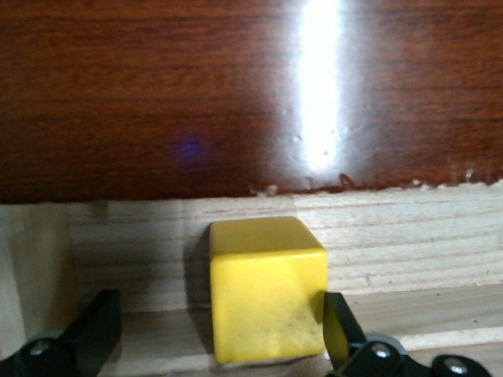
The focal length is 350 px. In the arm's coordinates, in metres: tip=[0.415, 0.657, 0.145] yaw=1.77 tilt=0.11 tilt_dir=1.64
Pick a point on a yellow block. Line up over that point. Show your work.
Yellow block: at (268, 300)
Spot straight below the gripper: (225, 300)
Offset right in the picture ≈ 0.017 m
Offset up in the picture ≈ 0.009 m
Picture right, in the arm's axes = (cos(yaw), sin(yaw)) = (cos(1.77), sin(1.77)) = (-0.198, 0.980)
Picture up, in the arm's axes = (-sin(yaw), cos(yaw)) = (-0.980, -0.198)
Move = offset right × picture right + offset up × picture up = 0.017 × (-0.198, 0.980) + 0.009 × (-0.980, -0.198) = (-0.012, 0.015) m
Goal = tip + move = (0.415, 0.657) + (-0.012, 0.015) = (0.403, 0.672) m
Length of the move = √((-0.012)² + 0.015²) = 0.019 m
Lined up before moving (within 0.02 m)? 0.019 < 0.02, so yes
